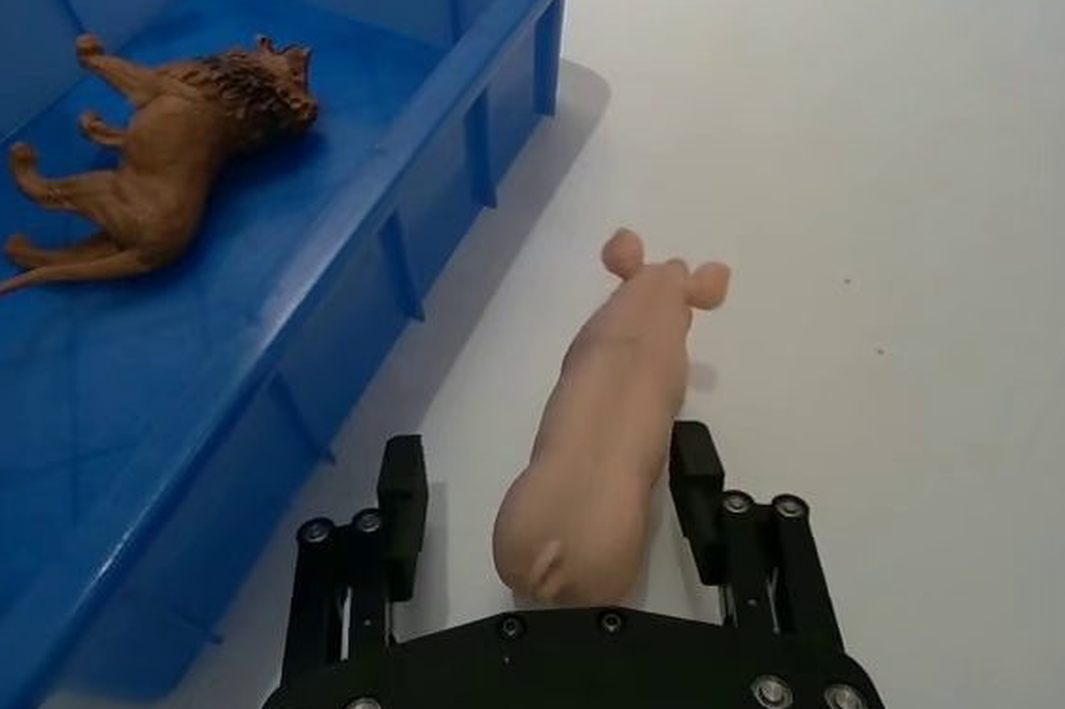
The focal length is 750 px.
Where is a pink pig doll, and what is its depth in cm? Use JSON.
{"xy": [610, 407], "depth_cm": 15.8}
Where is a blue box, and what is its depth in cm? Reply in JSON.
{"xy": [473, 133], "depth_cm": 21.3}
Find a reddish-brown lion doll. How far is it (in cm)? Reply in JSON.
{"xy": [159, 159], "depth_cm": 22.0}
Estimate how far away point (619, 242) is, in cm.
18.5
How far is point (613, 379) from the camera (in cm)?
16.3
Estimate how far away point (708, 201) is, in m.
0.254
